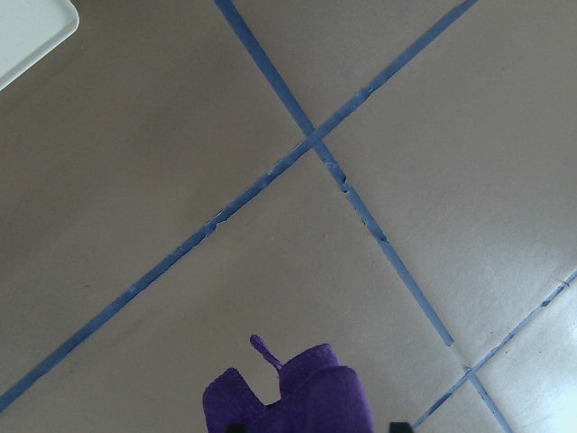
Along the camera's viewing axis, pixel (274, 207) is 34.7 cm out.
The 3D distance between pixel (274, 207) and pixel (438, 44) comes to 19.5 cm.
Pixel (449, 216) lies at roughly 43.0 cm from the camera.
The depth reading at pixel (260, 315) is 38.0 cm.
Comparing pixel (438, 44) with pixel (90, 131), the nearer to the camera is pixel (90, 131).
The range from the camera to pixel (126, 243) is 31.0 cm.
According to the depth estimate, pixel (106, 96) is 27.1 cm from the camera.
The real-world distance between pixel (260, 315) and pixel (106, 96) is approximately 21.9 cm.
